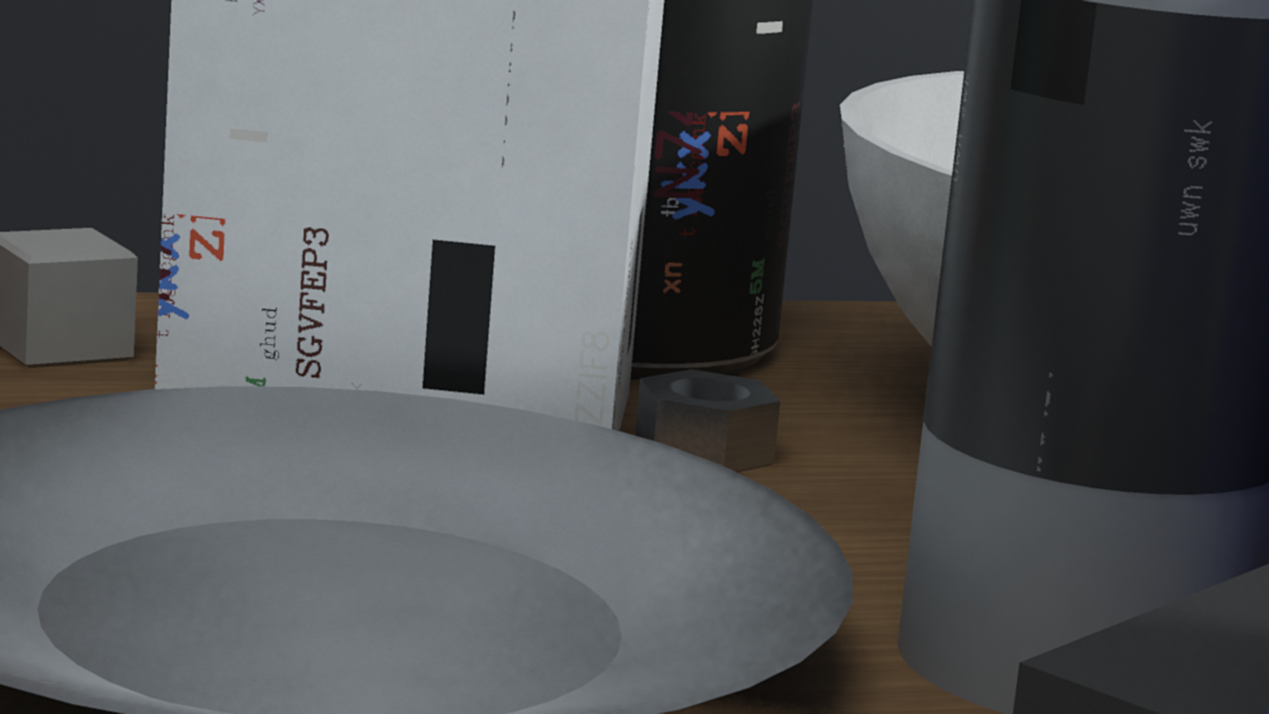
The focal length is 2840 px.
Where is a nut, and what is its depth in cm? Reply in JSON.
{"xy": [711, 416], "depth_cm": 56.5}
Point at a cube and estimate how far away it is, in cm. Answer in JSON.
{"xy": [66, 297], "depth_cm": 59.7}
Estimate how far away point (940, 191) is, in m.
0.541
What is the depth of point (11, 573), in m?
0.461
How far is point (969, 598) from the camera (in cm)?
45.8
